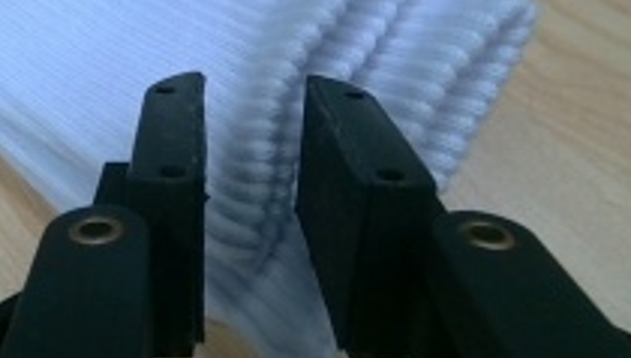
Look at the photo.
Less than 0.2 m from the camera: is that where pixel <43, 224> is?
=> Yes.
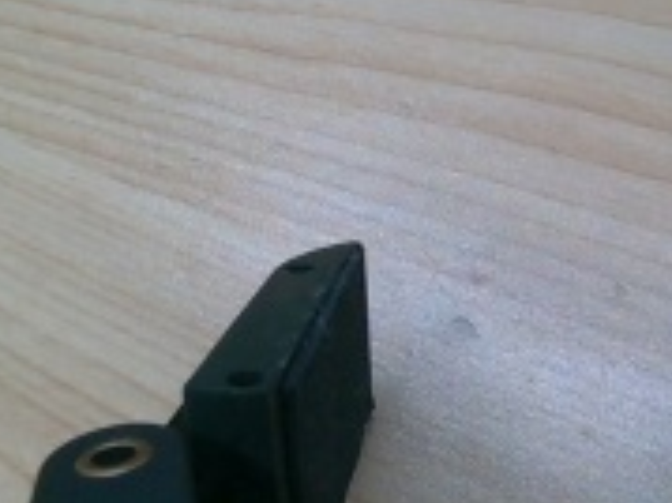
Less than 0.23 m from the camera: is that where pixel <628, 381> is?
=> Yes.
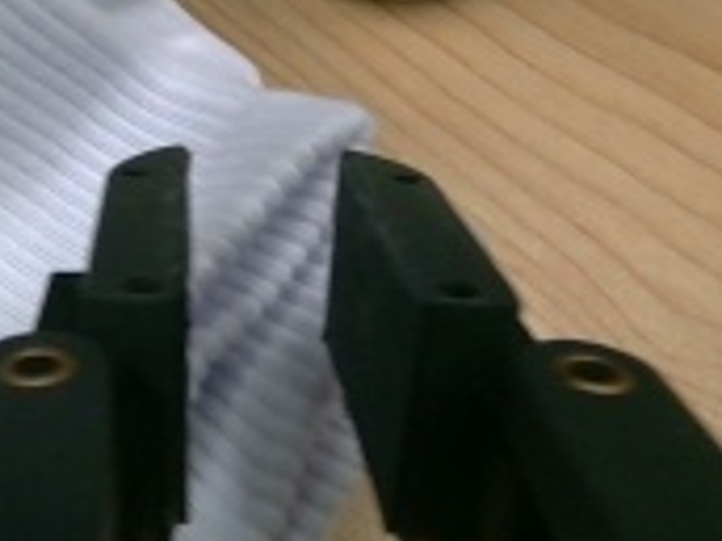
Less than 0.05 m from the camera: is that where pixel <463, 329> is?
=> No.
